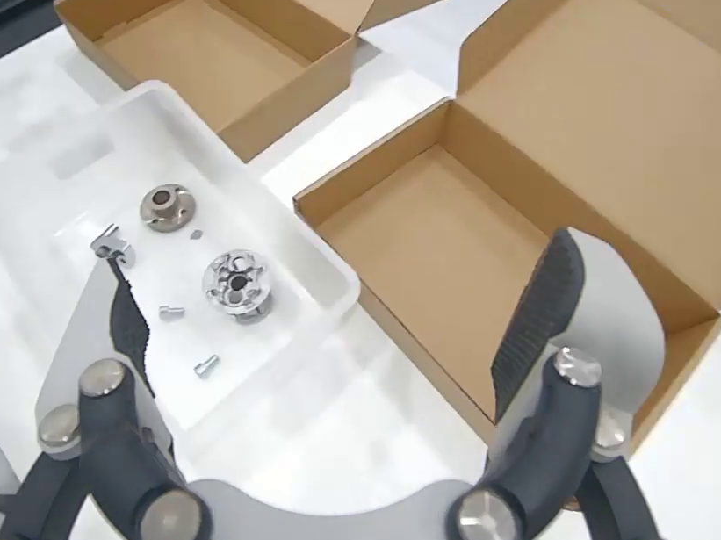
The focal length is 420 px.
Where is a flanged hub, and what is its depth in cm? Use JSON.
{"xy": [169, 209], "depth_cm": 42.2}
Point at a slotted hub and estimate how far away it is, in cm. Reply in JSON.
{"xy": [238, 283], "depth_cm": 36.3}
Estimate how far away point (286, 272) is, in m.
0.41
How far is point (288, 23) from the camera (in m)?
0.55
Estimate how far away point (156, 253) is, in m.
0.42
